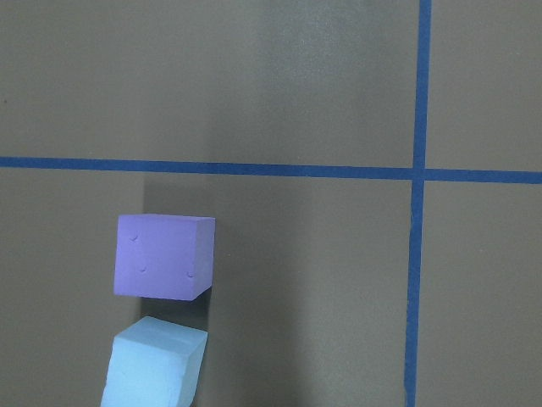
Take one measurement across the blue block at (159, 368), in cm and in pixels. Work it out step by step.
Physical span ≈ 7.6 cm
Endpoints: (110, 358), (198, 376)
Apparent span = sqrt((198 - 110)^2 + (376 - 358)^2) = 90 px
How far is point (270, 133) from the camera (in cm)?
34.4
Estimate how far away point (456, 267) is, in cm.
32.8
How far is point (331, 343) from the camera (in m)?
0.336
